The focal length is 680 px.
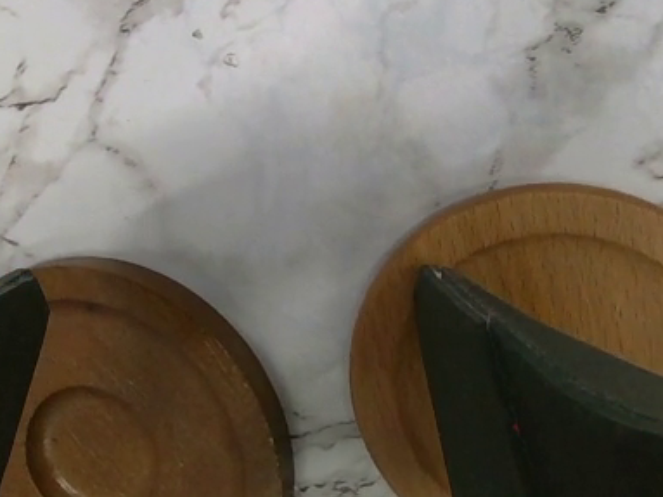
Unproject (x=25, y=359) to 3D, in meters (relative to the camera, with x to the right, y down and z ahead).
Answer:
(-0.061, 0.022, 0.132)

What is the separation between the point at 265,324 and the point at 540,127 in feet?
0.264

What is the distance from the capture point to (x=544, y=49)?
0.150 metres

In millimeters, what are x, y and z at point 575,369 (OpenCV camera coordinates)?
(31, 15, 92)

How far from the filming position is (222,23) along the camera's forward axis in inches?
6.35

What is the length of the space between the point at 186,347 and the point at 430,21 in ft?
0.316

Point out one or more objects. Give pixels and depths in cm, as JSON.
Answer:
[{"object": "tan coaster", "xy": [575, 295], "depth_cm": 15.2}, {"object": "dark brown coaster", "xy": [134, 449], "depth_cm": 18.3}]

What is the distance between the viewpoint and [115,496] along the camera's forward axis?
0.611ft

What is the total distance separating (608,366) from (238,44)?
0.110 meters

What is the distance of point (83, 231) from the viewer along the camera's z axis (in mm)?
179

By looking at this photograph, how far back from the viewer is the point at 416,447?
16.1cm

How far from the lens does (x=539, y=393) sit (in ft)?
0.295

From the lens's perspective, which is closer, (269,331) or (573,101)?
(573,101)

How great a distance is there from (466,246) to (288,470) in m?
0.073

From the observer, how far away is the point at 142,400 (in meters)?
0.175

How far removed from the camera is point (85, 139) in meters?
0.174

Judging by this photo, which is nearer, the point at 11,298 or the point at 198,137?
the point at 11,298
